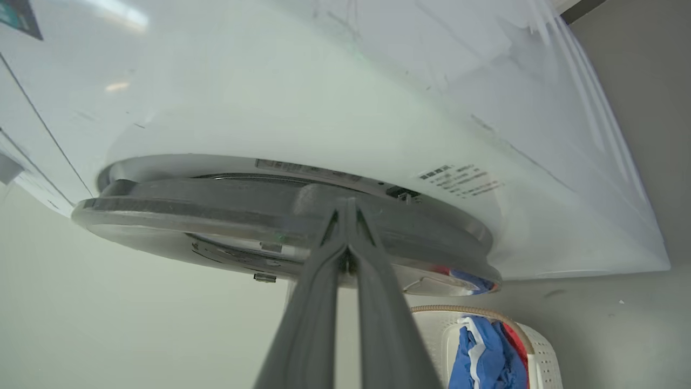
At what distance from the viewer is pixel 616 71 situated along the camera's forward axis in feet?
1.714

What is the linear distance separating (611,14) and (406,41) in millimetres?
782

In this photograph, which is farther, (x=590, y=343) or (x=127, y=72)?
(x=590, y=343)

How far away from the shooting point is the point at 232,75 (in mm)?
113

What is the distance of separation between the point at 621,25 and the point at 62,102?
0.903 meters

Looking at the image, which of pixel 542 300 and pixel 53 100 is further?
pixel 542 300

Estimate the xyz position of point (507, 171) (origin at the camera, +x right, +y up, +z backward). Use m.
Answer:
(0.103, 0.013, -0.165)

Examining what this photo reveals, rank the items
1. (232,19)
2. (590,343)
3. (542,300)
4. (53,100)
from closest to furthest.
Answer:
(232,19) < (53,100) < (590,343) < (542,300)

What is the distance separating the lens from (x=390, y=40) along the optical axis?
11.9 centimetres

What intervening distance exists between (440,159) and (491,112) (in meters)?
0.038

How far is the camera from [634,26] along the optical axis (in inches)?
20.07

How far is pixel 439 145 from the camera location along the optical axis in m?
0.146

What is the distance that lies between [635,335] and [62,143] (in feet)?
2.464

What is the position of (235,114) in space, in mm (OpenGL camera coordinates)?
(-54, 39, -133)

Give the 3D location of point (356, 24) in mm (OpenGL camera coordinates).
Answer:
(5, 69, -108)

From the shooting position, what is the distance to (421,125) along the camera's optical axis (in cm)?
13.3

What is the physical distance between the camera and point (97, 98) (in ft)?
0.432

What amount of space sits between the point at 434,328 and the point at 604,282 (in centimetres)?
34.7

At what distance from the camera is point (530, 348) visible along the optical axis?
1.299 ft

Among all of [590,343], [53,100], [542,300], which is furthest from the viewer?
[542,300]

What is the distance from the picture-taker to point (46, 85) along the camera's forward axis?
0.413ft
